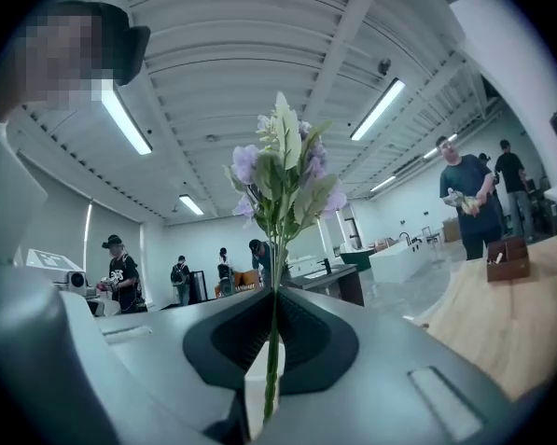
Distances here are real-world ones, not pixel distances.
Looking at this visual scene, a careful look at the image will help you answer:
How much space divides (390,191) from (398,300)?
4.919 metres

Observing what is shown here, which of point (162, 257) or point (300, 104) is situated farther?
point (162, 257)

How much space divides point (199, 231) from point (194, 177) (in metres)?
2.538

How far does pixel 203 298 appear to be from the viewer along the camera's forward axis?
386.0 centimetres

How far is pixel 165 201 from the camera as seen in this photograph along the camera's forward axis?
303.9 cm

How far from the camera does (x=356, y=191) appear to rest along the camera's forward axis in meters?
4.890

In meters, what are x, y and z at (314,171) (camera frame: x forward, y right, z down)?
(0.125, 0.034, -0.048)

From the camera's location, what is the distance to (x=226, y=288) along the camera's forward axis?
3045 mm

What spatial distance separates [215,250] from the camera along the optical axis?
172.32 inches

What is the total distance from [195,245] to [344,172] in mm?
5180

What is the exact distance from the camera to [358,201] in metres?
5.307

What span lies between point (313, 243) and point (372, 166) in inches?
130.26

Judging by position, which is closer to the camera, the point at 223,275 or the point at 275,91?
the point at 275,91

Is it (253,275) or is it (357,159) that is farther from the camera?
(253,275)

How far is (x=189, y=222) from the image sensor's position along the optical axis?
4378 millimetres

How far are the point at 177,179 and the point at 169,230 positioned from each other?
8.754 ft

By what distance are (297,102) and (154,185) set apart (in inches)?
120.01

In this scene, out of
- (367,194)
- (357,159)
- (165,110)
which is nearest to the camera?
(165,110)

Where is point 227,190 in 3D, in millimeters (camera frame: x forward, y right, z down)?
(3392, -1294, -799)

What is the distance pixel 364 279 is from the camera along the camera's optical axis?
2953 millimetres

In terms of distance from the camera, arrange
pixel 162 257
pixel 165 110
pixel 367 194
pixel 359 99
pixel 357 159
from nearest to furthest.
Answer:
1. pixel 165 110
2. pixel 359 99
3. pixel 357 159
4. pixel 162 257
5. pixel 367 194

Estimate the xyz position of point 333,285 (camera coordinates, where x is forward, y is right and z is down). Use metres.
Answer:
(1.804, 0.764, 0.871)

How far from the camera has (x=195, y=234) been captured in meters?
4.336
